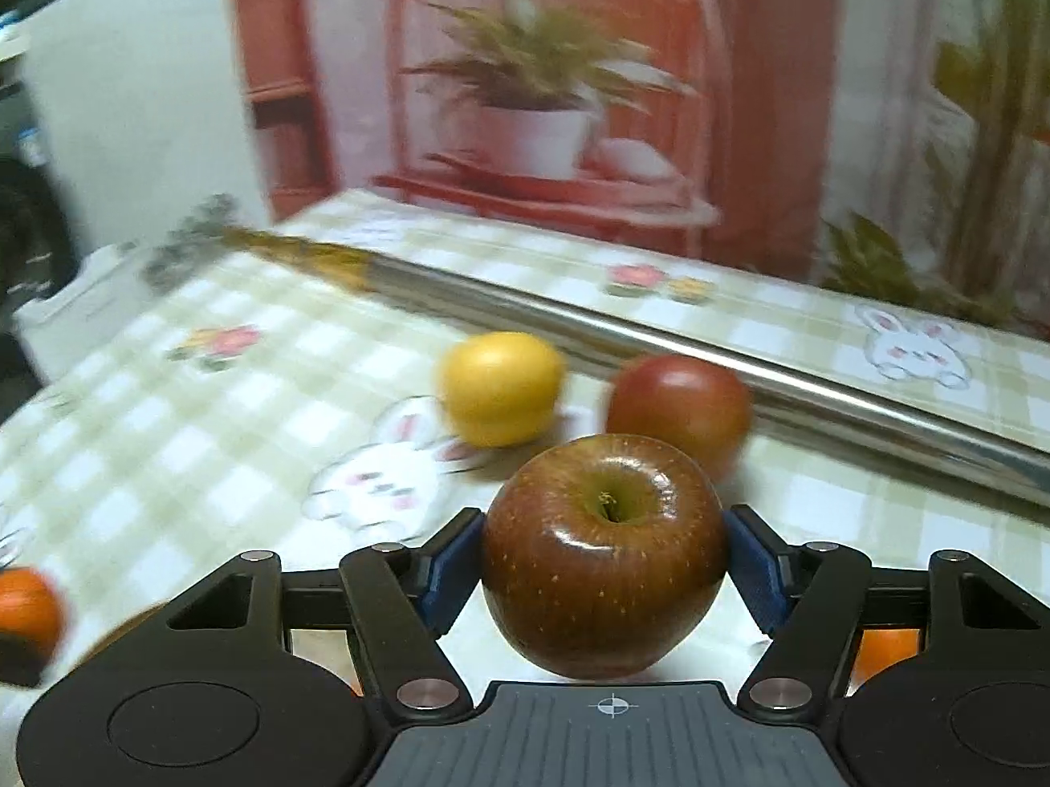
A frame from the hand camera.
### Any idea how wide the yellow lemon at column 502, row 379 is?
0.056m.

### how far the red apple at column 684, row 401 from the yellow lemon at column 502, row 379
0.083m.

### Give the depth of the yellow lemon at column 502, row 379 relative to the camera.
0.267m.

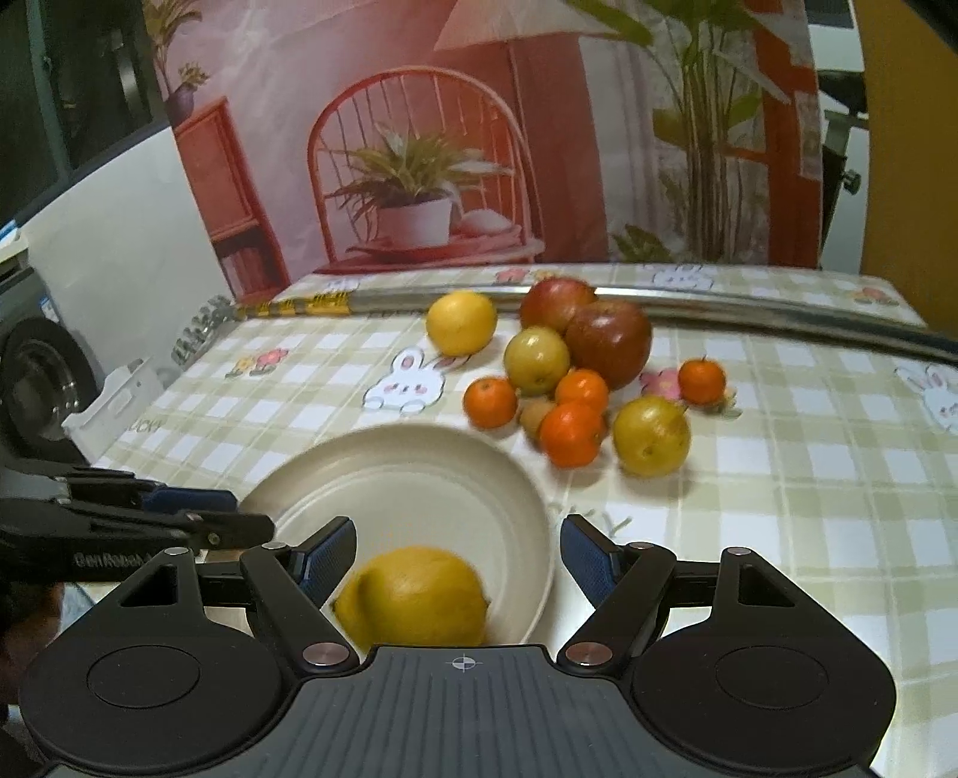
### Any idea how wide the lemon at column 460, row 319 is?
0.059m.

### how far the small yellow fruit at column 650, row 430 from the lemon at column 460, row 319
0.194m.

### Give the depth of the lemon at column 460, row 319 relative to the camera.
0.363m.

